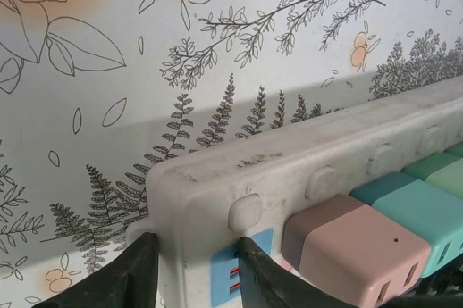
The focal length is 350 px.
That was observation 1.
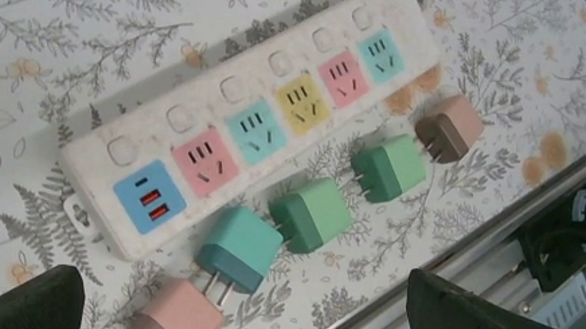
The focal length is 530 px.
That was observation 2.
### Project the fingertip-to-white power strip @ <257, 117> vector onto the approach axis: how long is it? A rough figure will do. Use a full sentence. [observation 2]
The axial distance from the jaws to the white power strip @ <257, 117> is 0.19 metres.

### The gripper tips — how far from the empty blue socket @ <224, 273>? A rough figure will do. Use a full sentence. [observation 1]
Measured from the fingertips, the empty blue socket @ <224, 273> is 0.02 metres away.

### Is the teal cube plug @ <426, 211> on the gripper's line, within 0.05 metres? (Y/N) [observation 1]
N

